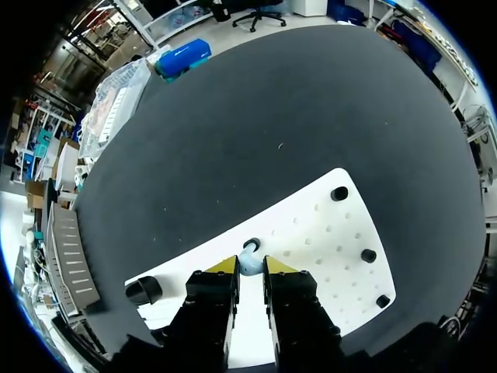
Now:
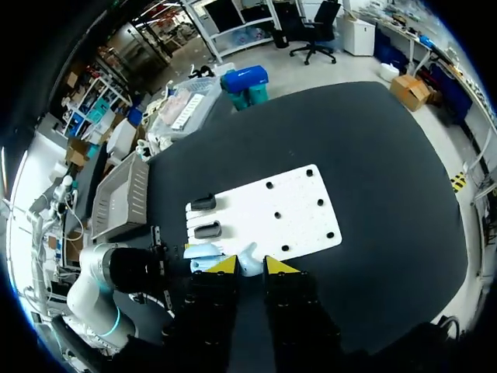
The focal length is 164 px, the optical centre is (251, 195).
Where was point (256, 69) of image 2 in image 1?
[195, 43]
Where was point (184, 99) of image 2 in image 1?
[111, 101]
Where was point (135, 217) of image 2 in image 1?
[82, 298]
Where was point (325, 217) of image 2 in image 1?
[375, 276]
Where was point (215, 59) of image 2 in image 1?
[152, 49]
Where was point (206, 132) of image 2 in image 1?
[120, 141]
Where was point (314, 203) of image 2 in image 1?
[357, 258]
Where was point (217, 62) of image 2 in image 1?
[154, 51]
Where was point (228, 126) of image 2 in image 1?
[148, 119]
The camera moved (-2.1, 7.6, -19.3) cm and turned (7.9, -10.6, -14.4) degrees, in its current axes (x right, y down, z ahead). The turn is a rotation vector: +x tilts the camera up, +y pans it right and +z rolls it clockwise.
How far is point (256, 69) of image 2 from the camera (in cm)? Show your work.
In image 1: (195, 43)
Lens distortion: too large to triangulate
Depth: about 103.9 cm
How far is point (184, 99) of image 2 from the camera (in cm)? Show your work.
In image 1: (111, 101)
Lens distortion: too large to triangulate
Depth: about 77.0 cm
